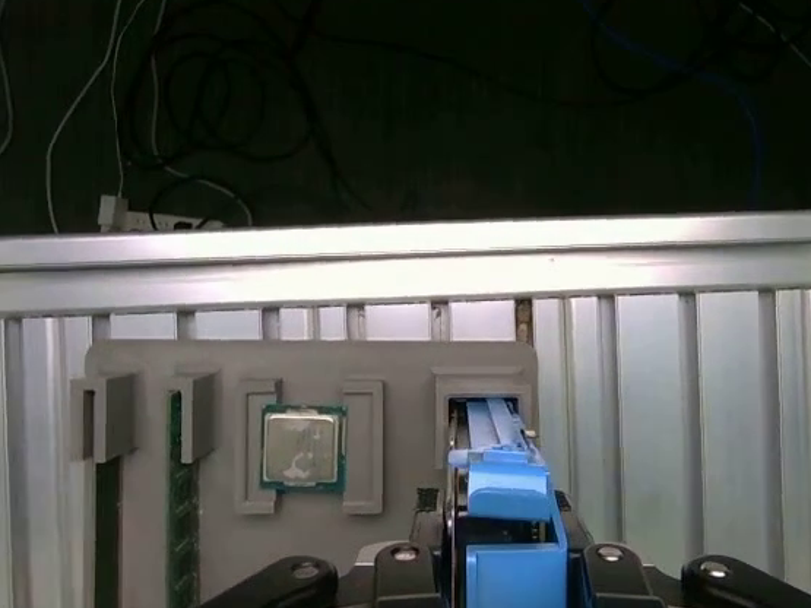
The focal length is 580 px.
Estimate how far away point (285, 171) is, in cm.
109.4
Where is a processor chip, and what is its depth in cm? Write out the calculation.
Position in the image: (301, 437)
Opposite edges: (303, 407), (303, 488)
Size in the image = 488 - 407 = 81 px
Real size ~ 3.6 cm
Depth = focal length * real size / size in the image = 580 * 3.6 / 81 = 25.8 cm
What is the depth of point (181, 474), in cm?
24.7
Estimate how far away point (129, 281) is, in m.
0.270
